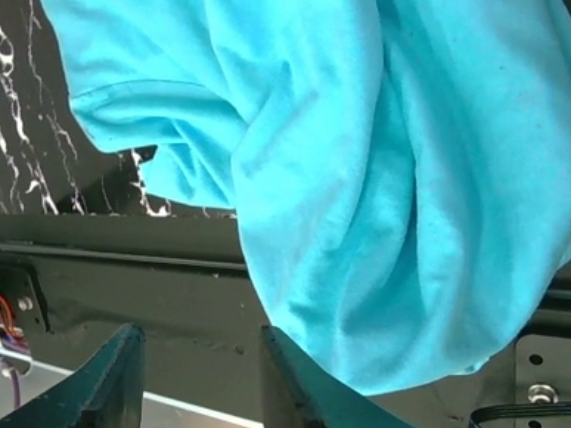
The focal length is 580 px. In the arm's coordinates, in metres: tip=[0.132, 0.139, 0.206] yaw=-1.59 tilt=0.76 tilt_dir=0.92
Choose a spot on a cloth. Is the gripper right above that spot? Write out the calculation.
Cloth: at (369, 78)
Spot straight below the gripper: (413, 184)
Error right in the picture: about -0.023 m
Error up in the picture: about 0.045 m
Picture right, in the arm's axes = (cos(yaw), sin(yaw)) = (cos(-1.59), sin(-1.59)) = (-0.019, -1.000)
Picture up, in the arm's axes = (-sin(yaw), cos(yaw)) = (1.000, -0.019)
Move = error right * picture right + error up * picture up = -0.023 * (-0.019, -1.000) + 0.045 * (1.000, -0.019) = (0.045, 0.022) m
New position = tip + move = (0.132, 0.139) + (0.045, 0.022) = (0.177, 0.161) m
Distance to move = sqrt(0.045^2 + 0.022^2) = 0.050 m
Lined up (within 0.02 m)? 0.050 >= 0.02, so no
